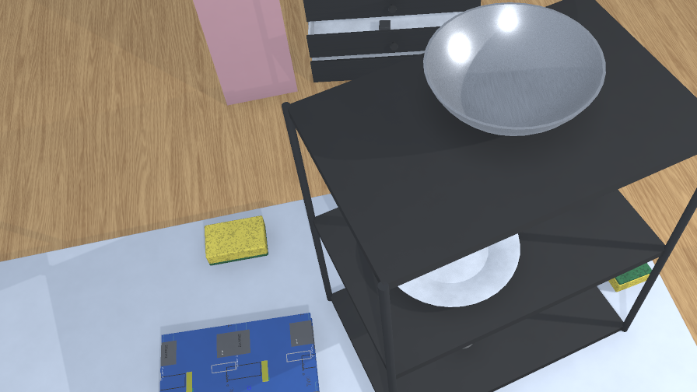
[request] Could you tell me how far apart the sponge at 236,240 and the spot at pixel 358,29 really are? A rough figure will do. Tell me briefly.
[reply] Somewhere around 1.5 m.
[request] Let me know the depth of the spot at pixel 227,248. A rough figure will do. Answer in a sentence.
[reply] It's 1.2 m away.
[request] Depth-wise, which is further back, the sponge at 236,240 or the bowl at 514,68? Answer in a sentence.
[reply] The sponge is deeper.
